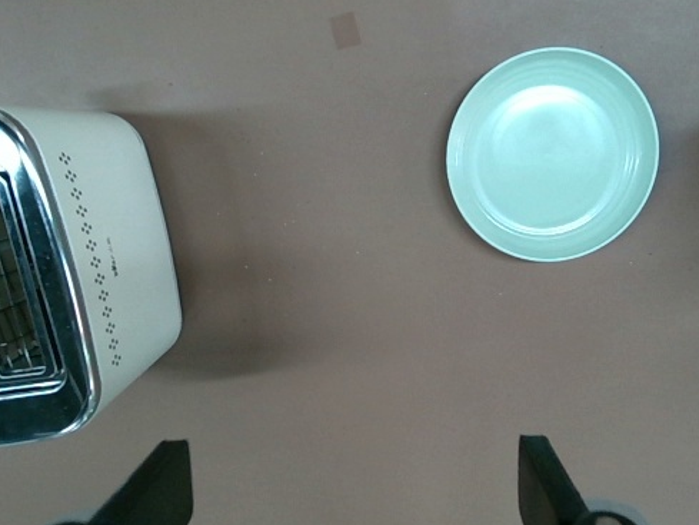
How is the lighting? Fairly dim, with soft shadows
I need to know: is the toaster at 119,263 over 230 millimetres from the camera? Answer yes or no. yes
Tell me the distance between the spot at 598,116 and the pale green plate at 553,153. 53 millimetres
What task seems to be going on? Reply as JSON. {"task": "unclear, possibly moving toast between a toaster and a plate", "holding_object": false}
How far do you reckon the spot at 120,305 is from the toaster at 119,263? 33 millimetres
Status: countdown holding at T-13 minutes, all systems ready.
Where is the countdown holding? The countdown is holding at T-13 minutes.
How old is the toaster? I can't tell the toaster's age from a photo.
